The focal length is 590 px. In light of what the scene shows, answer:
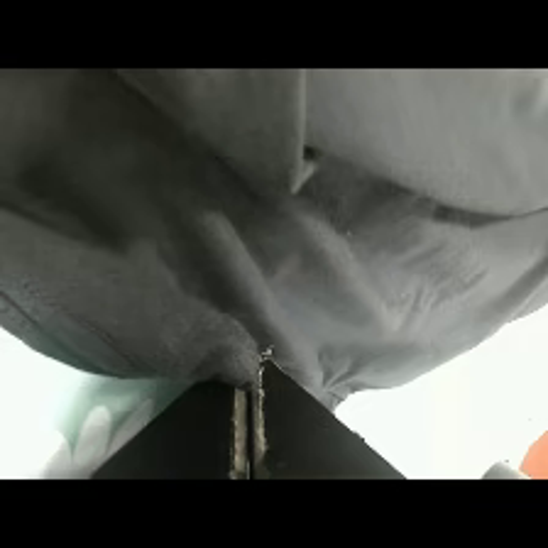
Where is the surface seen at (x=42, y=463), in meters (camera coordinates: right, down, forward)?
(-0.074, 0.063, 0.204)

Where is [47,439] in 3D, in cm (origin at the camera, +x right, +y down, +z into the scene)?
(-7.1, 5.3, 20.1)

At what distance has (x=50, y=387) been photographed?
0.631 feet

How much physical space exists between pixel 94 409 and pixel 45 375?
29mm

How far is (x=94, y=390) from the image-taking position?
20.7 cm

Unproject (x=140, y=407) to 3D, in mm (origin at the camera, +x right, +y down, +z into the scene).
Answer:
(-44, 48, 227)

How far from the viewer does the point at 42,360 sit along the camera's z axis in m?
0.186

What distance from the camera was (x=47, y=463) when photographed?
20.6 cm

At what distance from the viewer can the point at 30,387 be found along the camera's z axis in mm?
187

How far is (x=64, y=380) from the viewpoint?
19.5 centimetres

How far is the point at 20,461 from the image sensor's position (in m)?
0.197

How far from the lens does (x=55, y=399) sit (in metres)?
0.196

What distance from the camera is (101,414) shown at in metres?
0.214
